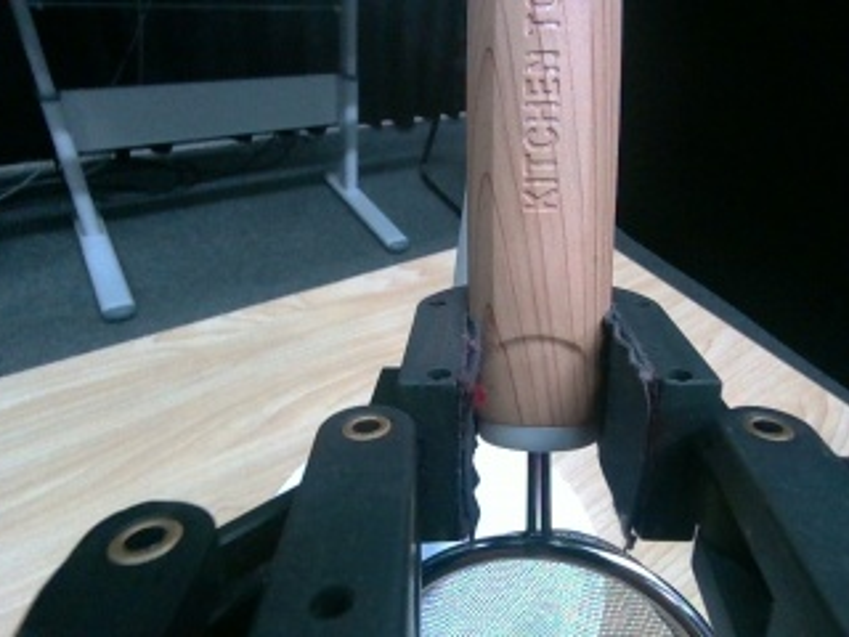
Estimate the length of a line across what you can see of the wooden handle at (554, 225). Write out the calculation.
Real size ≈ 2.3 cm
Endpoints: (470, 225), (614, 225)
Size in pixels = 614 - 470 = 144 px
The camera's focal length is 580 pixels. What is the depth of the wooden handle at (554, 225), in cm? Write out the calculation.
Distance = focal length × real size / size in pixels = 580 × 2.3 / 144 = 9.3 cm
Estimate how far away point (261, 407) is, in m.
0.426
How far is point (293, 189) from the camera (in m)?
1.918
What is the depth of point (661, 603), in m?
0.084
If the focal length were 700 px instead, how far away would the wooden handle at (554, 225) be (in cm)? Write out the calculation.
Distance = focal length × real size / size in pixels = 700 × 2.3 / 144 = 11.2 cm
